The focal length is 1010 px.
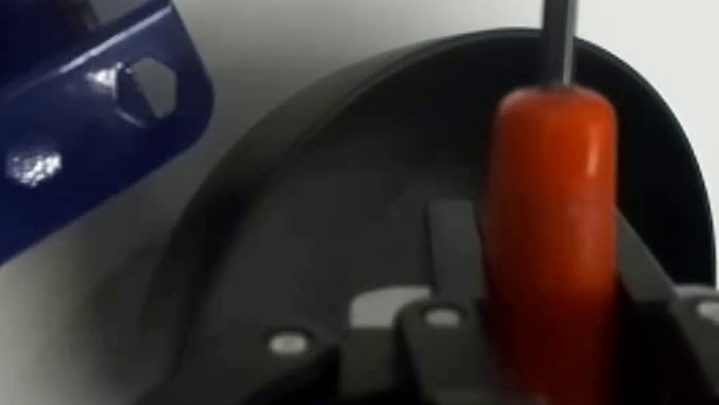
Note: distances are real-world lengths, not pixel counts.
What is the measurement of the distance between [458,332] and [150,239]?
0.473ft

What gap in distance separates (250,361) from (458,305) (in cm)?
3.1

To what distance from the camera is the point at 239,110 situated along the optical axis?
0.866 ft

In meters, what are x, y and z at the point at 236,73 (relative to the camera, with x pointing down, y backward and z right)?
(-0.033, -0.262, -0.032)

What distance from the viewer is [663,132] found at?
258 millimetres

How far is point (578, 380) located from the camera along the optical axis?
139mm

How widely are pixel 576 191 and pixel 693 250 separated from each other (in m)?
0.15

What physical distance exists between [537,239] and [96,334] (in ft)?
0.48

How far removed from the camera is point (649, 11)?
337 mm

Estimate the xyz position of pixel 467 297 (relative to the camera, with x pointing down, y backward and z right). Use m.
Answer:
(0.013, -0.140, 0.015)

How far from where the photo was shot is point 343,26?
0.904 ft

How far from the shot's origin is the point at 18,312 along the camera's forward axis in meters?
0.24

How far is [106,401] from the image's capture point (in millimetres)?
256

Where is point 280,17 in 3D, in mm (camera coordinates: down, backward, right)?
(-48, -265, -21)

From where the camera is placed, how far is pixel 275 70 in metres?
0.27

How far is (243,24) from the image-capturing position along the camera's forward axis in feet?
0.85
